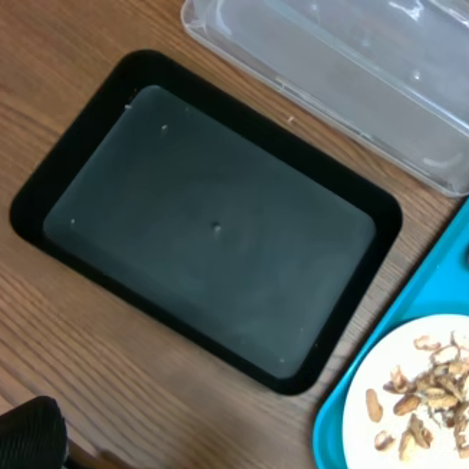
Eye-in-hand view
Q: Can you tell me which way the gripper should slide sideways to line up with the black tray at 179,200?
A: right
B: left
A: B
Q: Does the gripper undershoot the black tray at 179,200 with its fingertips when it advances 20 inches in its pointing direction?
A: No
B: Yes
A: A
